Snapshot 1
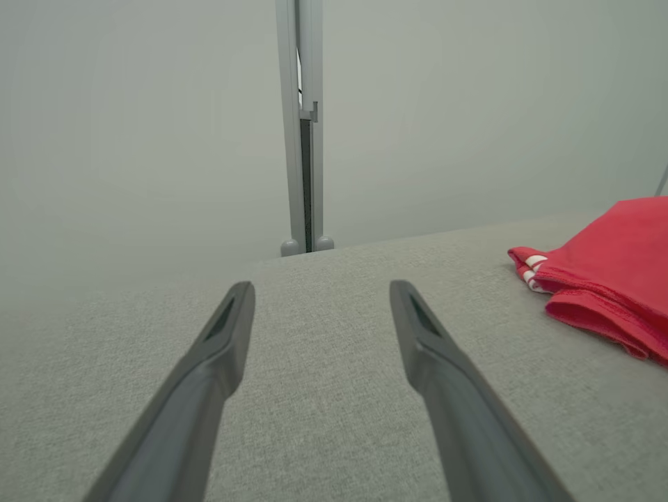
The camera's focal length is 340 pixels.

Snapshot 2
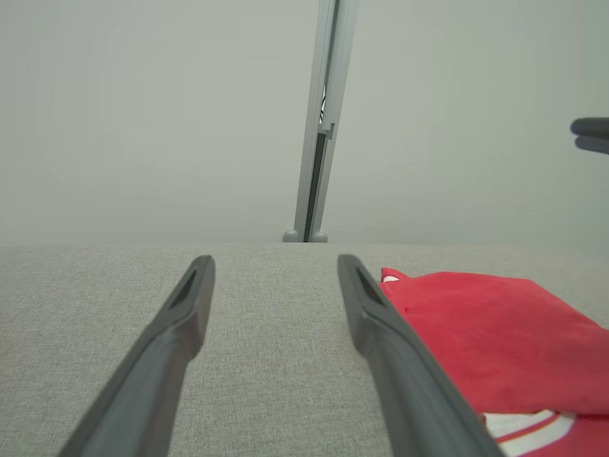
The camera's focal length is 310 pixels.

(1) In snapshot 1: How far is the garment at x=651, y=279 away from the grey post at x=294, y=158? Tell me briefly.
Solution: 55.2cm or so.
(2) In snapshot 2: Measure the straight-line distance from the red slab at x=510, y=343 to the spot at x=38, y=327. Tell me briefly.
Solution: Just about 39.5cm.
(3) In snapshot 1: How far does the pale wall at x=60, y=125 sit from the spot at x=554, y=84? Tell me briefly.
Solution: I get 94.5cm.
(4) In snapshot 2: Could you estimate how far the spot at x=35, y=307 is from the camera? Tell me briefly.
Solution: The camera is 26.5cm from the spot at x=35, y=307.
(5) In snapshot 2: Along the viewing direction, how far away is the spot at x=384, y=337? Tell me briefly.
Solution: Around 7.4cm.
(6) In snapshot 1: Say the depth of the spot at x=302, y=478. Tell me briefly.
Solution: That's 15.7cm.
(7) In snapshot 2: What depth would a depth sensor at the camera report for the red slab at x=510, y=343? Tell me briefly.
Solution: Estimated at 25.2cm.
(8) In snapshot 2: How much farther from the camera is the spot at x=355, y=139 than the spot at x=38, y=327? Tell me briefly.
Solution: I'd say 47.9cm.
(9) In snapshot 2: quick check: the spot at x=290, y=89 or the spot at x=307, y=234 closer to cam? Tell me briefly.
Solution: It's the spot at x=290, y=89.
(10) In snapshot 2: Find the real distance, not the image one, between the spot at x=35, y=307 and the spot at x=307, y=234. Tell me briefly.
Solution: 62.0cm or so.
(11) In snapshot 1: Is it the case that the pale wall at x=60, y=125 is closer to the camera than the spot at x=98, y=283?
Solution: yes
